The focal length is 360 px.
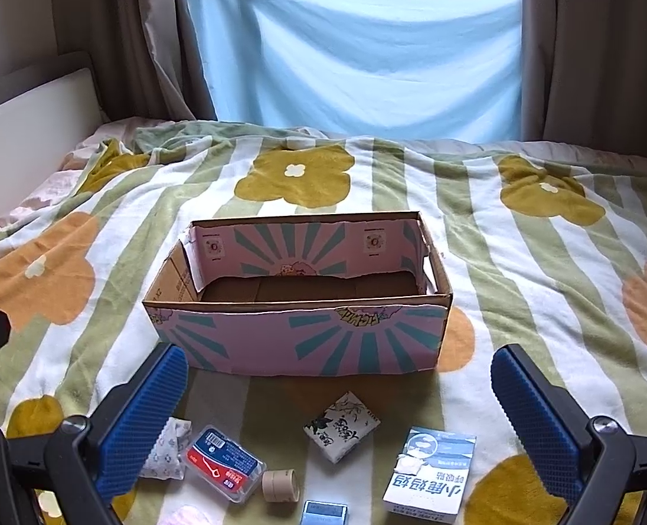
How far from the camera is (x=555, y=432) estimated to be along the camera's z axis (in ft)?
0.221

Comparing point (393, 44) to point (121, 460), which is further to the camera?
point (393, 44)

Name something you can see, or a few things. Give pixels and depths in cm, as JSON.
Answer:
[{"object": "blue cloth", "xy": [360, 43], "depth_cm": 96.6}, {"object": "tan tape roll", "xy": [281, 485], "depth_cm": 28.2}, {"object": "green-striped flower blanket", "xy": [543, 255], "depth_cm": 51.2}, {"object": "small blue box", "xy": [323, 524], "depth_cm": 24.7}, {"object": "floral tissue pack", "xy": [341, 426], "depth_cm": 32.7}, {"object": "patterned pouch", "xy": [166, 453], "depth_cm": 29.6}]

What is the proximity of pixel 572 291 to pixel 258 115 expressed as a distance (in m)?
1.091

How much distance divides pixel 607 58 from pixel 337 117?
88.7 cm

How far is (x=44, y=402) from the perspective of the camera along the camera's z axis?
13.63 inches

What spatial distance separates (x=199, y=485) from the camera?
299mm

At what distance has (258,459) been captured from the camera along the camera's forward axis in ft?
1.004

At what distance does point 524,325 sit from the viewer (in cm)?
40.3

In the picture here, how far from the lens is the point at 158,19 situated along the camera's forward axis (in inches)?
31.21

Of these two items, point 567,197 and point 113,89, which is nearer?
point 567,197

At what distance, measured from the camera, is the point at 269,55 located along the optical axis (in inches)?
40.81

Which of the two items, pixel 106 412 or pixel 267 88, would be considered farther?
pixel 267 88

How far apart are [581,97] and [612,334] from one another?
771 millimetres

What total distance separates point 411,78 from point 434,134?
20.5cm

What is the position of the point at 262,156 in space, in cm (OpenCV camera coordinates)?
(-14.7, -25.3, 83.3)

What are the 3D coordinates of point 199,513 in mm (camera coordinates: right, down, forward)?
(-115, 230, 259)

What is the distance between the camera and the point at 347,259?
1.589ft
